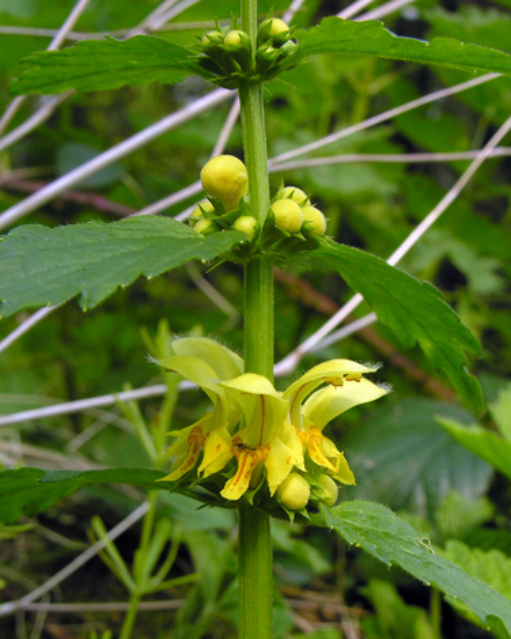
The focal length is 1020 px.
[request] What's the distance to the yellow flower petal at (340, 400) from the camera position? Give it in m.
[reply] Roughly 0.192 m.
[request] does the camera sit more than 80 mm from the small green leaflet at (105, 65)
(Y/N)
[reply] Y
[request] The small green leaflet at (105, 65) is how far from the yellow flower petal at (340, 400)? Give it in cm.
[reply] That's roughly 7.6 cm.
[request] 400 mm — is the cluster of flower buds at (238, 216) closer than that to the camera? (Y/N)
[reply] Y
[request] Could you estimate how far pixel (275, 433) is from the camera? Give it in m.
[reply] 0.179 m, roughly.
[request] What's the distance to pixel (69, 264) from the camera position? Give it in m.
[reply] Pixel (69, 264) sits about 0.152 m away.
